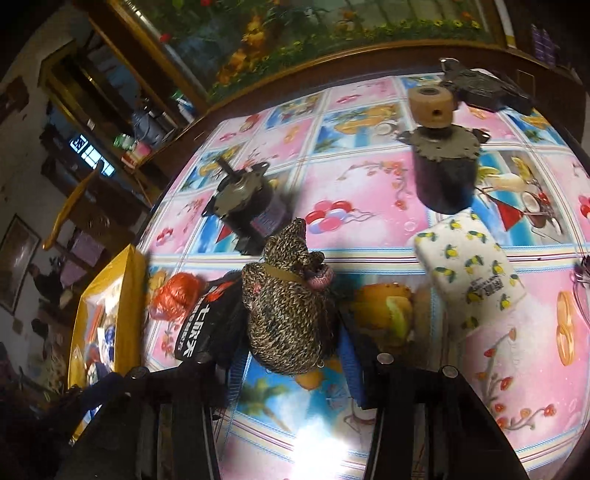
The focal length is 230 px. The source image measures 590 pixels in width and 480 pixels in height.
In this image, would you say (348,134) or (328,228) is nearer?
(328,228)

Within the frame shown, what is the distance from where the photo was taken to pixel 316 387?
0.457 feet

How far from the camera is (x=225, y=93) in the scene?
109.8cm

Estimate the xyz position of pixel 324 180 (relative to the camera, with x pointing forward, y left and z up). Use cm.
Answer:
(24.7, -3.8, 8.5)

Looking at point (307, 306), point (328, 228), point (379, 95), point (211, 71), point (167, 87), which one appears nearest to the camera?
point (307, 306)

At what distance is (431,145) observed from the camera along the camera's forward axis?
13.3 centimetres

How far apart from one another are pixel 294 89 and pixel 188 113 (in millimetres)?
775

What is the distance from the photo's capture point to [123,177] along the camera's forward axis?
1.752 metres

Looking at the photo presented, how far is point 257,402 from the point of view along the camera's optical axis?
15.0 cm

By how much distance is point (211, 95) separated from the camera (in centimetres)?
114.0

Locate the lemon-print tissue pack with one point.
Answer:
(470,266)

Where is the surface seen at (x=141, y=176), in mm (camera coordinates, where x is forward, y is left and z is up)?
(1734, 1445, 758)

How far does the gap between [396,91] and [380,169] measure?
24.1cm

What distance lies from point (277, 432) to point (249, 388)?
0.145ft

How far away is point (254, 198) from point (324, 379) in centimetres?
15.8

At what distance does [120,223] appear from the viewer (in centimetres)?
78.7

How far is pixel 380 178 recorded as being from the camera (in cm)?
21.2

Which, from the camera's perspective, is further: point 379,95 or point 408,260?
point 379,95
